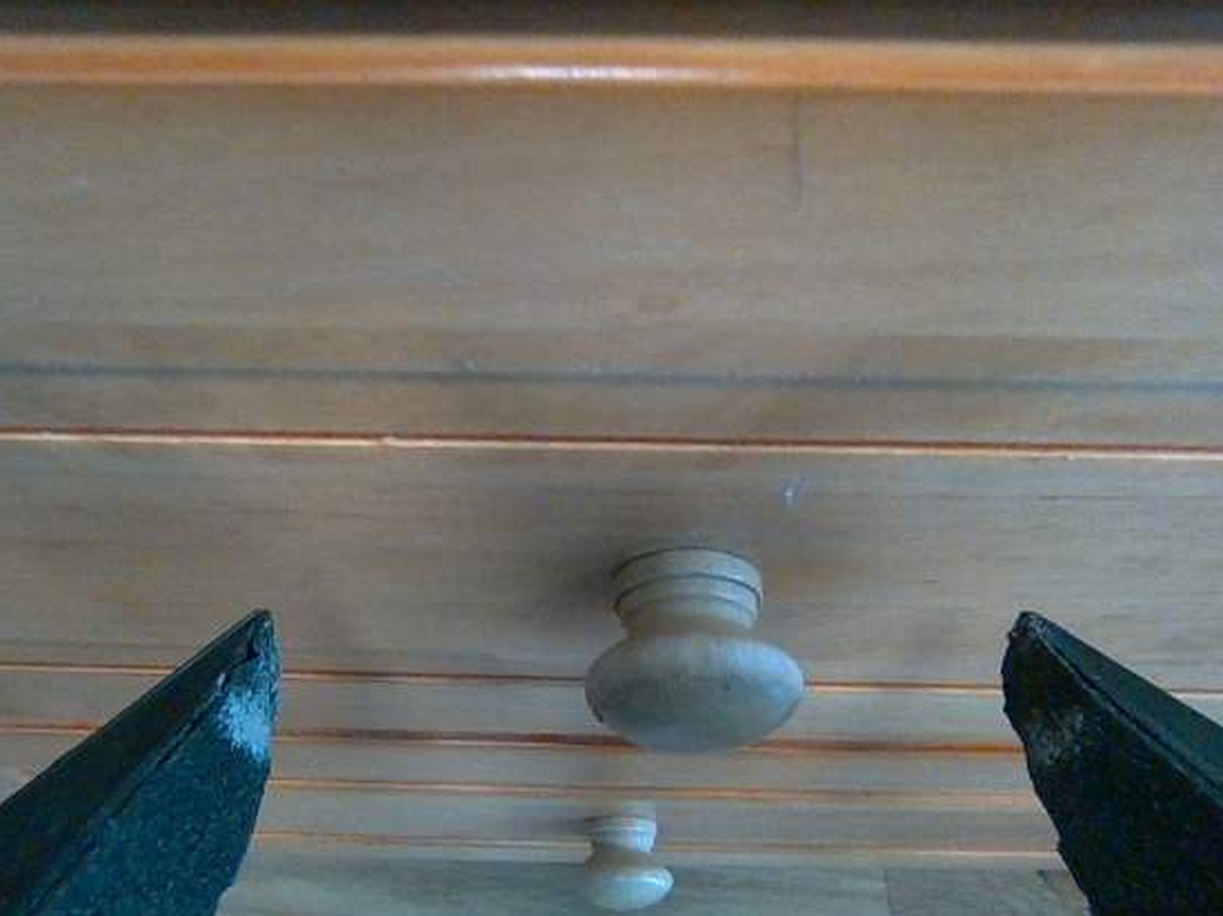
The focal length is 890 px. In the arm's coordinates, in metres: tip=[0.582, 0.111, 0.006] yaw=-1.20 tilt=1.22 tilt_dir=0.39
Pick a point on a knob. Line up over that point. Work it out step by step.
Knob: at (692, 654)
Where the gripper would land: (620, 634)
Offset right in the picture ~ 0.007 m
Offset up in the picture ~ -0.004 m
Picture right, in the arm's axes = (cos(yaw), sin(yaw)) = (cos(-1.20), sin(-1.20)) = (0.362, -0.932)
Picture up, in the arm's axes = (-sin(yaw), cos(yaw)) = (0.932, 0.362)
Move = offset right * picture right + offset up * picture up = 0.007 * (0.362, -0.932) + (-0.004) * (0.932, 0.362) = (-0.001, -0.008) m
New position = tip + move = (0.582, 0.111) + (-0.001, -0.008) = (0.581, 0.103) m
Length of the move = sqrt((-0.001)**2 + (-0.008)**2) = 0.008 m
Already lined up (within 0.02 m)? 0.008 < 0.02, so yes
